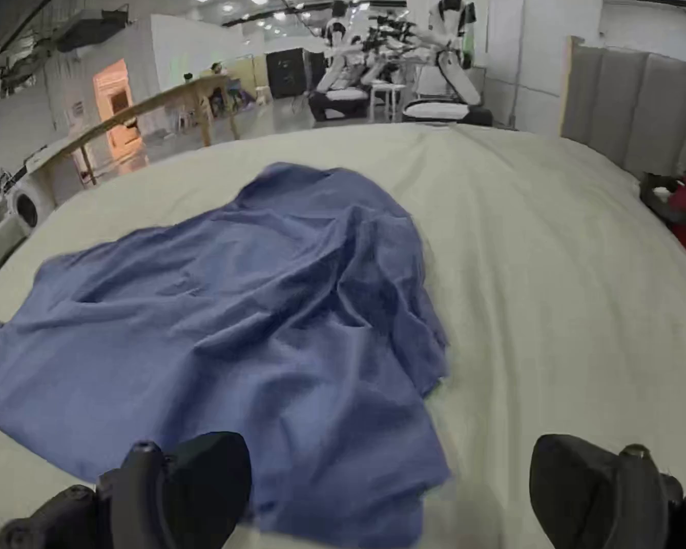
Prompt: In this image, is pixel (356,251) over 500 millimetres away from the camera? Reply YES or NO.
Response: NO

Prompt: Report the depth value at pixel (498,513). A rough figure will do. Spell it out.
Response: ninety-four millimetres

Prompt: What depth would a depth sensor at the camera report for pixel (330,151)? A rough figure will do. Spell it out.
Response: five hundred seventy-seven millimetres

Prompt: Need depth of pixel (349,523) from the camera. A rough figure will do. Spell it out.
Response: one hundred four millimetres

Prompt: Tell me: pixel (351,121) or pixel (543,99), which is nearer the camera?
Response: pixel (543,99)

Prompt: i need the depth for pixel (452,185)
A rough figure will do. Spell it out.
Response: three hundred eighty-four millimetres

